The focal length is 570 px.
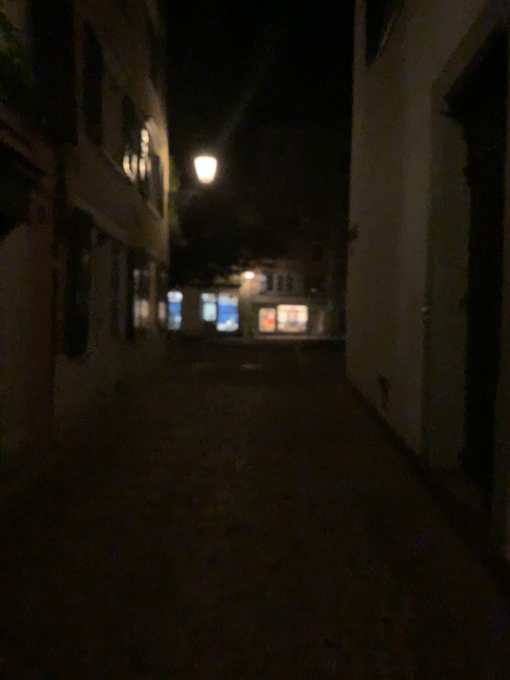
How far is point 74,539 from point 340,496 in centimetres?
189

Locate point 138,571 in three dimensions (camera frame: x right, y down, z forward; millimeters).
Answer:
(-636, 1311, 3154)

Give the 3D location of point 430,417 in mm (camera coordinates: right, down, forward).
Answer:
(1390, 666, 4523)

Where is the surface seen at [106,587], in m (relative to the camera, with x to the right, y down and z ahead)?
(-0.77, 1.32, 2.97)

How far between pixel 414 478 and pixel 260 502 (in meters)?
1.35

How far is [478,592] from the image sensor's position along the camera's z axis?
2.93m

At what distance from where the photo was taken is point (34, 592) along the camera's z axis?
9.51ft

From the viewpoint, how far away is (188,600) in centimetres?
288

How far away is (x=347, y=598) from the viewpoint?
9.47 feet

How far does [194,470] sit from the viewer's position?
4.84m

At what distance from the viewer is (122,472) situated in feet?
15.5

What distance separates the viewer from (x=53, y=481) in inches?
176

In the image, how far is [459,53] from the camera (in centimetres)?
391

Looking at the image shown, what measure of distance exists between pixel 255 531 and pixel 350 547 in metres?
0.62

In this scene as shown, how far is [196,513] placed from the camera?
3.97 meters
